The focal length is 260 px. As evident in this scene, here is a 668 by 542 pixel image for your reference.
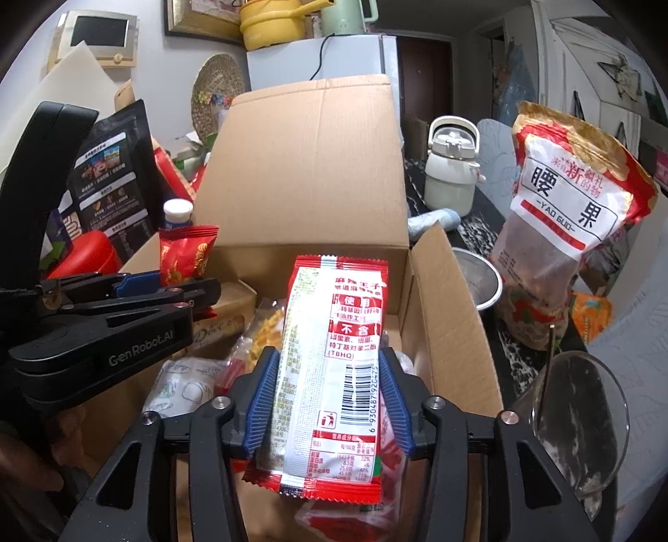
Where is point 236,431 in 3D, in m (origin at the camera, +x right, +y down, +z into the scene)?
(-0.028, 0.045, 0.066)

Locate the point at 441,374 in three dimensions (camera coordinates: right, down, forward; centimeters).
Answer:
(5.8, 4.7, 11.9)

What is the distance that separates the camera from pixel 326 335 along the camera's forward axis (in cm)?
12.4

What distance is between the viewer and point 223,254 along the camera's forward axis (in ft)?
0.814

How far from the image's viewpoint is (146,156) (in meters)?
0.212

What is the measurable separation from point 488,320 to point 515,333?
3.9 cm

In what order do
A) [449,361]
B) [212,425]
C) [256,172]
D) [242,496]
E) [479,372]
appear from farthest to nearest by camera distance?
[256,172], [242,496], [449,361], [479,372], [212,425]

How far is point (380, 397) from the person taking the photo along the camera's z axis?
0.105 metres

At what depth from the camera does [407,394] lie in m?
0.081

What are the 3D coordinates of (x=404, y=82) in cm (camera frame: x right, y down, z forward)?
(102.3, -274.0, 256.6)

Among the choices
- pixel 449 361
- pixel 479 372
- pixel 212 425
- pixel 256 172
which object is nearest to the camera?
pixel 212 425

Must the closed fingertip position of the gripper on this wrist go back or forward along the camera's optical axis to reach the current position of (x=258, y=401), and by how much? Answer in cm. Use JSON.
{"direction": "back", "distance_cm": 4.9}

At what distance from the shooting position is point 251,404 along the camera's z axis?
0.252 ft

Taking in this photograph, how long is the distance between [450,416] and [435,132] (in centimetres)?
48.5

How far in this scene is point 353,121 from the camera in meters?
0.247

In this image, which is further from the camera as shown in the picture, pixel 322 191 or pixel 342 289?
pixel 322 191

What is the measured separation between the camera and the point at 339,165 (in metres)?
0.238

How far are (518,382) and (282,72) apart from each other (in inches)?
39.06

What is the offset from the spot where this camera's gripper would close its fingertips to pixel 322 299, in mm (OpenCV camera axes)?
(-5, -29, 9)

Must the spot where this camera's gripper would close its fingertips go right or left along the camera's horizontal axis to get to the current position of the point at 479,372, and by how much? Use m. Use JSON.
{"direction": "right", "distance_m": 0.063}

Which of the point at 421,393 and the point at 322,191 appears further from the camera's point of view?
the point at 322,191

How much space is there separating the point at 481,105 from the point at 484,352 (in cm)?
335.0

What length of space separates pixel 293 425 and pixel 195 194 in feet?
0.953

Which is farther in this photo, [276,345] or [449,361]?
[276,345]

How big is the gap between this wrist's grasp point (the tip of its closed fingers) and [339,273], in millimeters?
49

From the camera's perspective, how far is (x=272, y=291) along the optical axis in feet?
0.889
